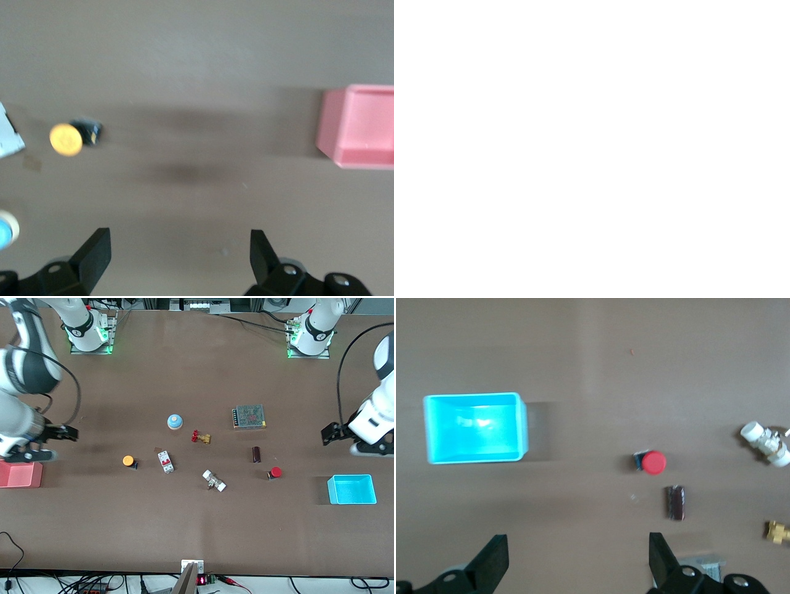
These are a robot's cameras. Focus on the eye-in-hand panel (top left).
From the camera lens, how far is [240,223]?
16.79 inches

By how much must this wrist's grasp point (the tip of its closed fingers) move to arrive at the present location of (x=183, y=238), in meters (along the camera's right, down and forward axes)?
(-0.017, 0.103, 0.267)

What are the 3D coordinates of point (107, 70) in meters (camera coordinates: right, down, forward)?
(-0.136, -0.117, 0.355)

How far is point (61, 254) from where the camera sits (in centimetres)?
43.3

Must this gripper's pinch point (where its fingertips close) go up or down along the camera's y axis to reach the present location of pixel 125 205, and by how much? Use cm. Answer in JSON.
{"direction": "down", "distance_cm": 3.7}

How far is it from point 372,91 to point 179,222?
0.37m

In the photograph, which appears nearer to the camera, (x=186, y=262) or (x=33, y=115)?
(x=33, y=115)

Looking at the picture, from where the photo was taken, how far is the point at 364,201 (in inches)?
16.57

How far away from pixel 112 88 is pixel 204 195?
0.23 metres

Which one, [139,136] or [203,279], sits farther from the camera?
[203,279]

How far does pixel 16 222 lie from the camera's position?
0.41 metres

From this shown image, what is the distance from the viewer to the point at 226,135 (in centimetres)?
38.5

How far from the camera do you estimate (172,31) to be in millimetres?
344

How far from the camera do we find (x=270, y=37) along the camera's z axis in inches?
13.74

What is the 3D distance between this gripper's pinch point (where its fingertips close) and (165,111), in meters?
0.24

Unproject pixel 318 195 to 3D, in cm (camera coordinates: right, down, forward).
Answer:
(21.0, 8.2, 41.6)

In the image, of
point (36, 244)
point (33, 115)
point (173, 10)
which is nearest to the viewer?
point (173, 10)

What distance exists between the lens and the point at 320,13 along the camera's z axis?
342 mm

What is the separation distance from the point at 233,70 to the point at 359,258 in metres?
0.42

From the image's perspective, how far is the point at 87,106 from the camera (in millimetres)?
368

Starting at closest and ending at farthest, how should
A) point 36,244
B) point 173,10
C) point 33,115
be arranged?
point 173,10
point 33,115
point 36,244

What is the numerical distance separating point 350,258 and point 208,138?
0.36 meters

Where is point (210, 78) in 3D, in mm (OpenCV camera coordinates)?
(19, -107, 361)

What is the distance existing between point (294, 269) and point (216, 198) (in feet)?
1.02

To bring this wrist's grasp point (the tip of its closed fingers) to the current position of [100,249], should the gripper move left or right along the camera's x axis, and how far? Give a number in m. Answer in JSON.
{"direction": "left", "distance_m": 0.045}

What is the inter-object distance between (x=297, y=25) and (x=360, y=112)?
17.3cm

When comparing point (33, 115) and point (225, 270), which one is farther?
point (225, 270)
